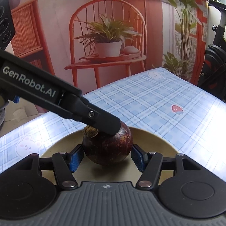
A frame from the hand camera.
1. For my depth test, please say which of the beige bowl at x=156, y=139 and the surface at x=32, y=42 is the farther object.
The surface at x=32, y=42.
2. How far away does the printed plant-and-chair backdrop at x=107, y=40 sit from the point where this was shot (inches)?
24.1 inches.
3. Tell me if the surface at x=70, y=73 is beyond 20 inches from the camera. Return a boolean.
True
